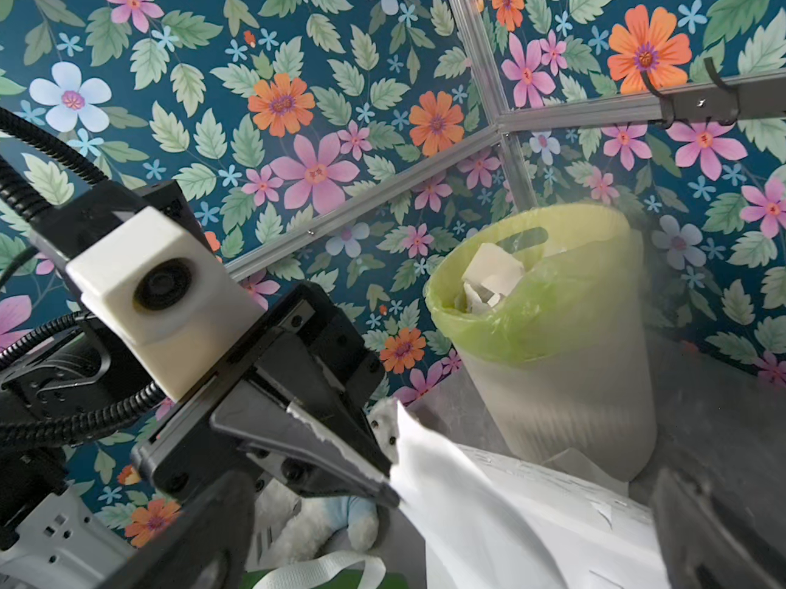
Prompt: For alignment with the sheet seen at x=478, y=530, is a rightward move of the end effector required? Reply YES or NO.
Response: YES.

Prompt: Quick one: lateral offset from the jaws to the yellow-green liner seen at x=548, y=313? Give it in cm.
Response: It comes to 10.0 centimeters to the right.

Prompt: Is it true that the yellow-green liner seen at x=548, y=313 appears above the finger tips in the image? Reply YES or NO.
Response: YES.

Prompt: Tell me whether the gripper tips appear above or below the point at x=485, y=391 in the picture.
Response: The gripper tips appear below the point at x=485, y=391 in the picture.

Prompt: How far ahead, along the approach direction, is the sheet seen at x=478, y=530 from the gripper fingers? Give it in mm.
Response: Around 15 millimeters forward.

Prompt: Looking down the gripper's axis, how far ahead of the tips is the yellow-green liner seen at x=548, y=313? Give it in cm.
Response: 27.4 centimeters in the pointing direction.

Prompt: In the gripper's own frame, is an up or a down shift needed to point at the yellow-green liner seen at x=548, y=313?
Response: It's down.

